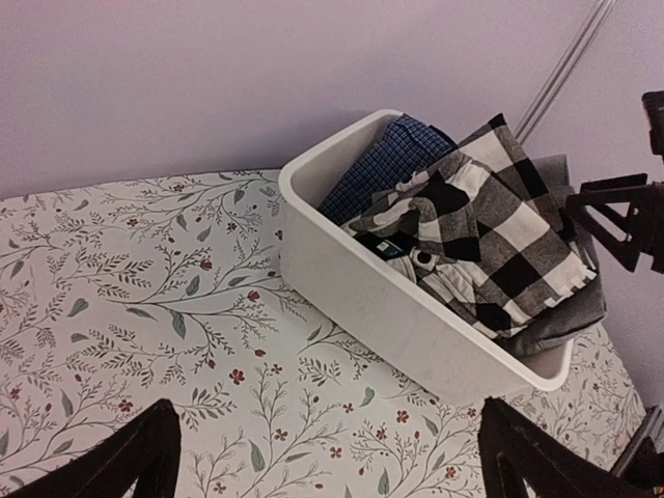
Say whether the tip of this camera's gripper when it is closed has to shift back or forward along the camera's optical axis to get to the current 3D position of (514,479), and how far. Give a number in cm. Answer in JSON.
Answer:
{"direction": "back", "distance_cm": 1.9}

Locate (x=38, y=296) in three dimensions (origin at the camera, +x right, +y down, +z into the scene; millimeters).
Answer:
(-355, 64, 330)

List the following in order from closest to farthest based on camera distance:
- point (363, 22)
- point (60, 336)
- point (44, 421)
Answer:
point (44, 421)
point (60, 336)
point (363, 22)

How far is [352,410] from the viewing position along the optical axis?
0.370 meters

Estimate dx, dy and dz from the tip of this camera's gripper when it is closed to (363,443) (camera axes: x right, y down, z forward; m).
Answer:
(0.038, 0.169, 0.255)

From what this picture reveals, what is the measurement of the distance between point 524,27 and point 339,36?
1.246 feet

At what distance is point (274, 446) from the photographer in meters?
0.322

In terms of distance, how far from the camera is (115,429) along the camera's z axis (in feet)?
0.923

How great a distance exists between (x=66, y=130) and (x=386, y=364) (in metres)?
0.531

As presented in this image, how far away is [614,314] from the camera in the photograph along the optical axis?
589 millimetres

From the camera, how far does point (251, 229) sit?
1.602 ft

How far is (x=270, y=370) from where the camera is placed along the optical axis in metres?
0.374

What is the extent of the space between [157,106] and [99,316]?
0.930 feet

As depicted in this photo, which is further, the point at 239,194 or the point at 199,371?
the point at 239,194

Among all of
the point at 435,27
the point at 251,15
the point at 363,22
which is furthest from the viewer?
the point at 435,27

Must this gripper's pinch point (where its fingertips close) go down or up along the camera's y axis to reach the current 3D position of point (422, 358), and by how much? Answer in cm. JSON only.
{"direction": "down", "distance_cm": 6.5}

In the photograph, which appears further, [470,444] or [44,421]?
[470,444]

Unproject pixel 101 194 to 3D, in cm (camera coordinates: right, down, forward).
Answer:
(-33.7, -7.4, 44.7)

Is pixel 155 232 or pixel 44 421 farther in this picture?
pixel 155 232

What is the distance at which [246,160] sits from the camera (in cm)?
56.2

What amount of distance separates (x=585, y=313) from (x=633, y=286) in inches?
18.89

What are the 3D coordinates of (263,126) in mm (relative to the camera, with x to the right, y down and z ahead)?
(-101, -183, 520)

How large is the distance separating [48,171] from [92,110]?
0.426ft

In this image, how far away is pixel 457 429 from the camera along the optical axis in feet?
1.258

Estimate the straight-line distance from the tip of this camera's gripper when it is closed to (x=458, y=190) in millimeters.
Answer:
208

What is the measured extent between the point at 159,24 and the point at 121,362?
391mm

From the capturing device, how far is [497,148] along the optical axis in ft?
1.012
